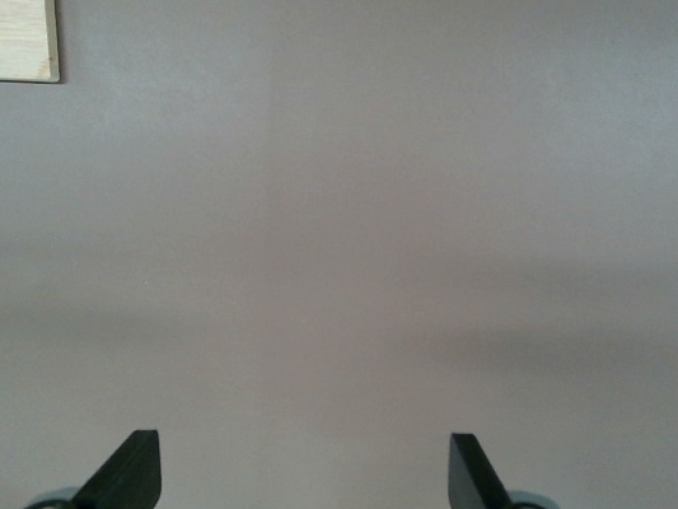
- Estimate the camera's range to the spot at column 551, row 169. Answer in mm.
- 536 millimeters
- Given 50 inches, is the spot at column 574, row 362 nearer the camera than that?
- yes
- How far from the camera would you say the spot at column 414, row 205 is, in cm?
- 55.0 centimeters
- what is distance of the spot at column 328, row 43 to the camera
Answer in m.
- 0.519 meters
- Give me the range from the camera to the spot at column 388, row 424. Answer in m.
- 0.606 meters
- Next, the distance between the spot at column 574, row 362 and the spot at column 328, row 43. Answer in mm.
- 459 millimeters
